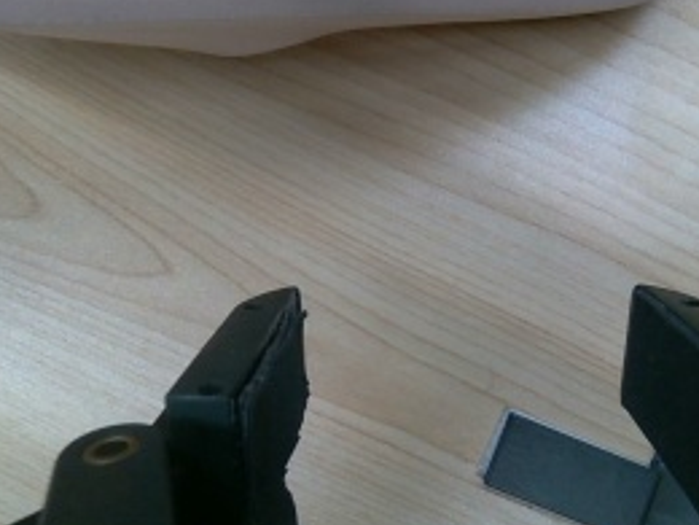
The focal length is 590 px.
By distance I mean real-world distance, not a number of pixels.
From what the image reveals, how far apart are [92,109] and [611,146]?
0.145 m

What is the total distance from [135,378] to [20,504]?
43 mm

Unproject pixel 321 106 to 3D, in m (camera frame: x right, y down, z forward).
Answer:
(-0.007, -0.043, 0.166)

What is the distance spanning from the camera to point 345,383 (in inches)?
6.17

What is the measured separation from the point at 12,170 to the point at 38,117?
0.65 inches

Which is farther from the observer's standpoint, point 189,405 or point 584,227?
point 584,227

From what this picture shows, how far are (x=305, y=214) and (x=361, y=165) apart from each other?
0.067 feet

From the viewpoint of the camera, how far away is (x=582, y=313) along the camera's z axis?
15.4 centimetres

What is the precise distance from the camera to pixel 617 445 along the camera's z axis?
0.149m

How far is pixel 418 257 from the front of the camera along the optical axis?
0.159 meters

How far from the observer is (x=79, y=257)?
6.55 inches

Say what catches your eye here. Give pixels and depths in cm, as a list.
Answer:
- metal bracket (568, 480): 14.7 cm

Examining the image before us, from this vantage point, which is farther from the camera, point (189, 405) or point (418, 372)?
point (418, 372)

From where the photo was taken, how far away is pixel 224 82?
0.169m

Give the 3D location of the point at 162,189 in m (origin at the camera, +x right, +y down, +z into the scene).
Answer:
(-0.050, -0.020, 0.167)

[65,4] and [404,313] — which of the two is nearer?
[65,4]

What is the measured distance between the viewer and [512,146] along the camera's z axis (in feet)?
0.528

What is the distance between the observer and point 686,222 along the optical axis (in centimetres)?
15.4
